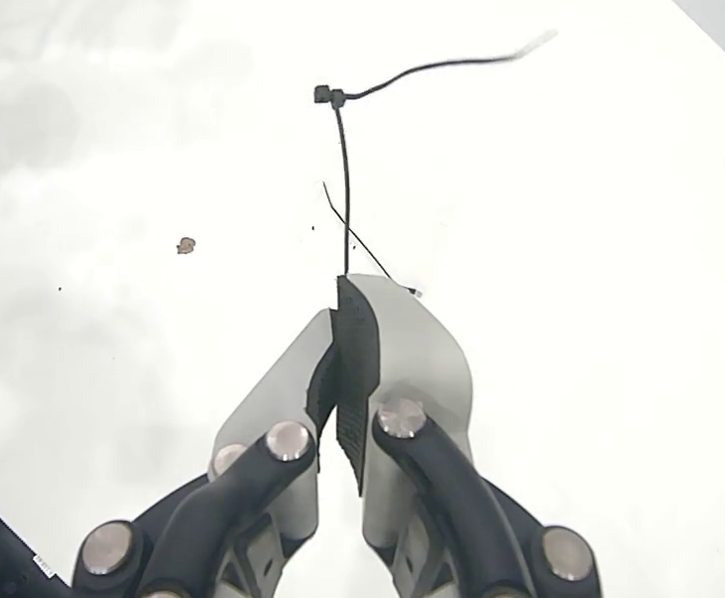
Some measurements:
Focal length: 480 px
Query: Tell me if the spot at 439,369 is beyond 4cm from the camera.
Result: Yep
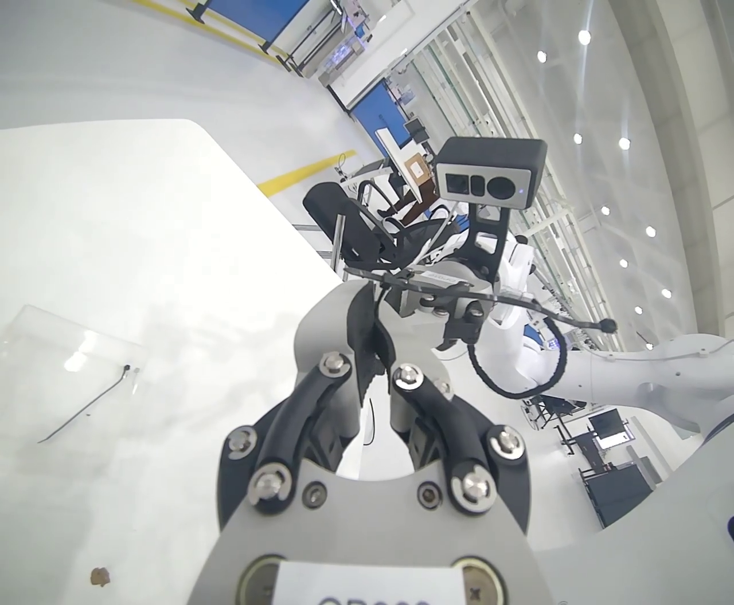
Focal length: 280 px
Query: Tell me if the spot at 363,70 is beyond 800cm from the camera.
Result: Nope
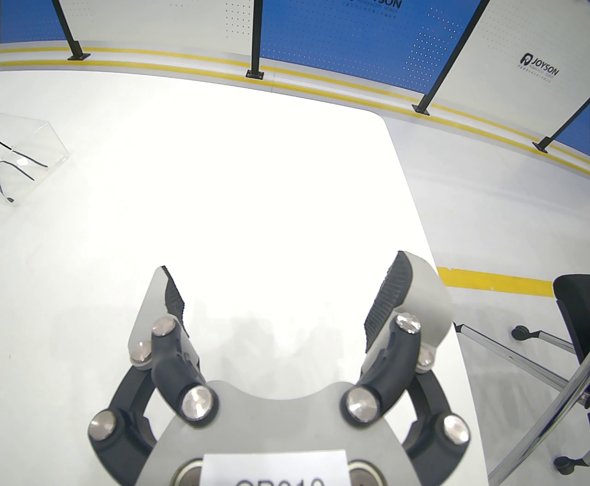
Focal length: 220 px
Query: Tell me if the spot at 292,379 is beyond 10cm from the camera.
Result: Yep
